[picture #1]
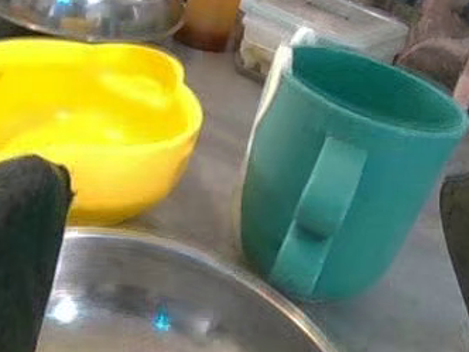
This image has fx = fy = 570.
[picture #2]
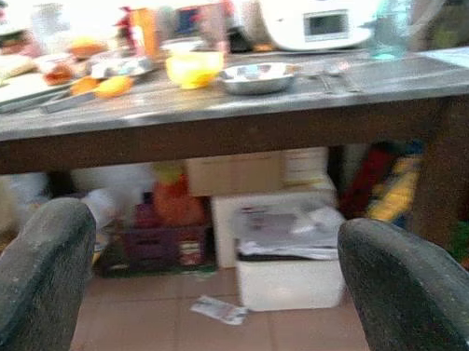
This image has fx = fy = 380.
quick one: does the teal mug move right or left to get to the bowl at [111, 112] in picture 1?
Left

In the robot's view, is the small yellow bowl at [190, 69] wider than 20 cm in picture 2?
No

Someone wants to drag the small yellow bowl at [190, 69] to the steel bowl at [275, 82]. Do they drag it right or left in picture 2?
Right

